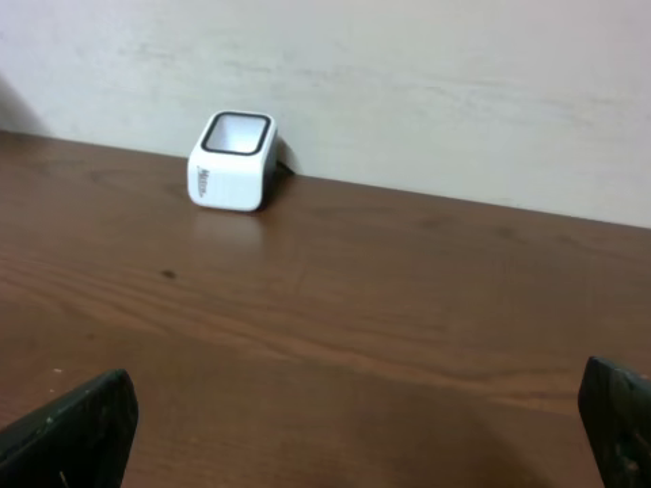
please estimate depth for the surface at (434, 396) ~303mm
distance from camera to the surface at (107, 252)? ~438mm
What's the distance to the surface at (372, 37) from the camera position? ~520mm
